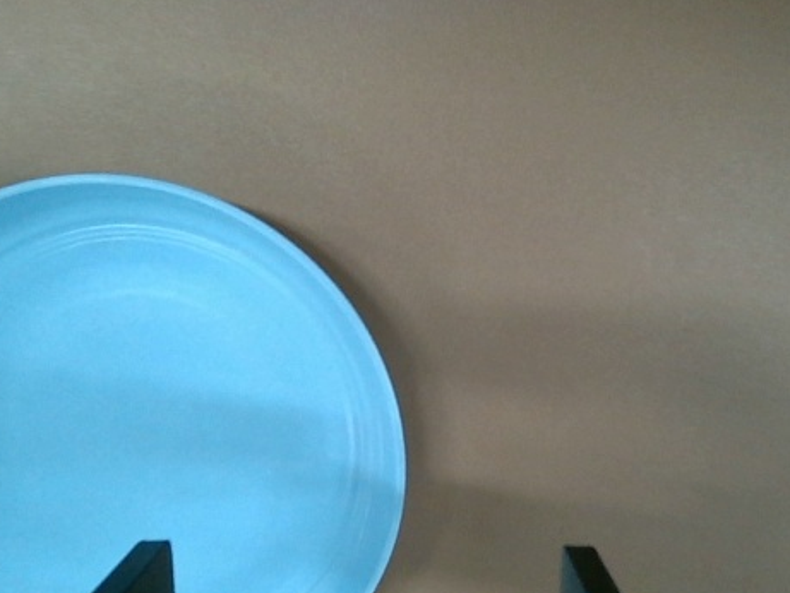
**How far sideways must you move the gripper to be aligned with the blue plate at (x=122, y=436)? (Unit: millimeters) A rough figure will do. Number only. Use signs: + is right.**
-99

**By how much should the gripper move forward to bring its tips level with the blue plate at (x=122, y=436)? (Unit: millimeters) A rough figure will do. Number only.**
85

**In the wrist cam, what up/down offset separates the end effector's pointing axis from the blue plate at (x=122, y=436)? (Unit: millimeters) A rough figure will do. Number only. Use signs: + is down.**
-7

